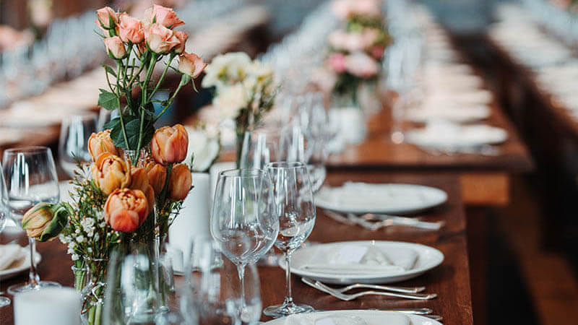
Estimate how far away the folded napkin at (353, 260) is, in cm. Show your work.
Edge pixels: (307, 260), (418, 259)
Real size ~ 16.1 cm
Size in pixels = sqrt((418 - 307)**2 + (260 - 259)**2) = 111 px
Focal length ~ 1190 px
Distance from the camera = focal length * real size / size in pixels = 1190 * 16.1 / 111 = 172.6 cm
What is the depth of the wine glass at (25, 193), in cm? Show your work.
Edge pixels: (30, 147), (35, 289)
Real size ~ 19.9 cm
Size in pixels = sqrt((35 - 30)**2 + (289 - 147)**2) = 142 px
Distance from the camera = focal length * real size / size in pixels = 1190 * 19.9 / 142 = 166.8 cm
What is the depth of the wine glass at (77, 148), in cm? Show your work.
Edge pixels: (81, 112), (71, 177)
Real size ~ 12.0 cm
Size in pixels = sqrt((81 - 71)**2 + (177 - 112)**2) = 66 px
Distance from the camera = focal length * real size / size in pixels = 1190 * 12.0 / 66 = 216.4 cm
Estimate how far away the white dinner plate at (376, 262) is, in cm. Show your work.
Edge pixels: (290, 262), (443, 262)
Real size ~ 22.3 cm
Size in pixels = 443 - 290 = 153 px
Distance from the camera = focal length * real size / size in pixels = 1190 * 22.3 / 153 = 173.4 cm
